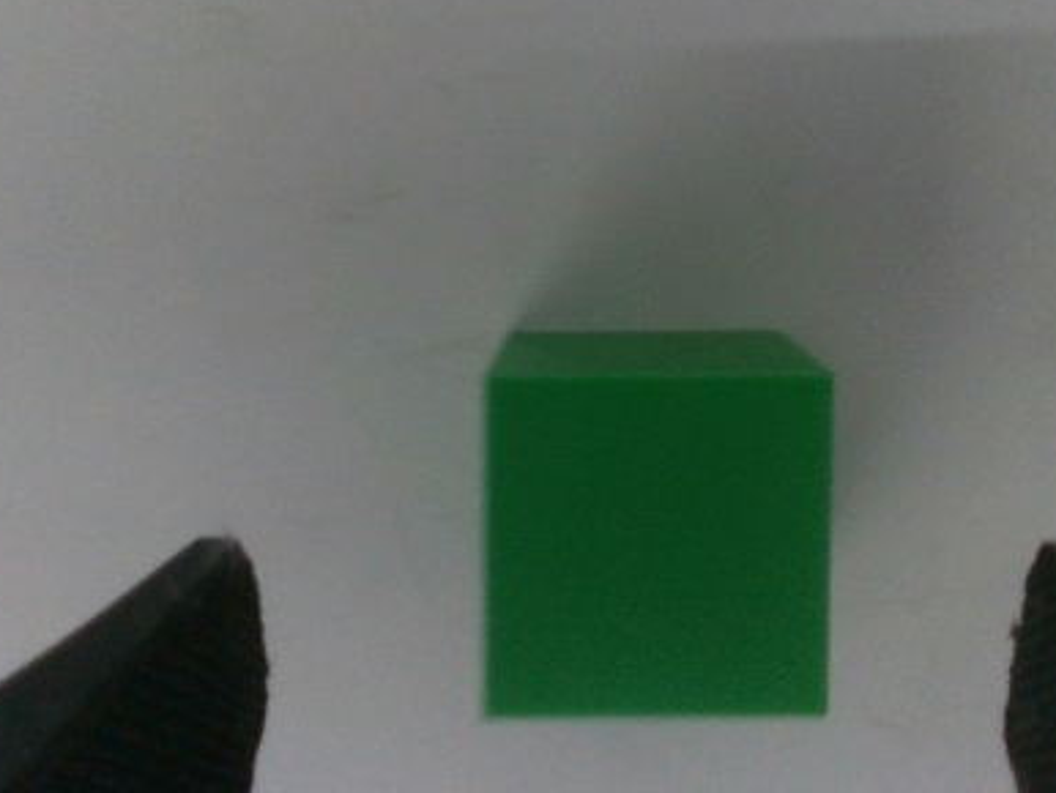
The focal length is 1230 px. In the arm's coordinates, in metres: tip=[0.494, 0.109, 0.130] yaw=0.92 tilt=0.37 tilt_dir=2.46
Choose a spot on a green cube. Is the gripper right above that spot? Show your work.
Green cube: pixel (660, 427)
Where the gripper would land: (607, 541)
Offset right in the image: about 0.008 m
Offset up in the image: about 0.016 m
Image right, in the arm's axes = (cos(yaw), sin(yaw)) = (cos(0.92), sin(0.92)) = (0.606, 0.796)
Image up, in the arm's axes = (-sin(yaw), cos(yaw)) = (-0.796, 0.606)
Move = offset right * image right + offset up * image up = 0.008 * (0.606, 0.796) + 0.016 * (-0.796, 0.606) = (-0.008, 0.016) m
Goal = tip + move = (0.494, 0.109) + (-0.008, 0.016) = (0.486, 0.125) m
Length of the move = sqrt((-0.008)^2 + 0.016^2) = 0.018 m
Lined up (within 0.02 m)? 0.018 < 0.02, so yes
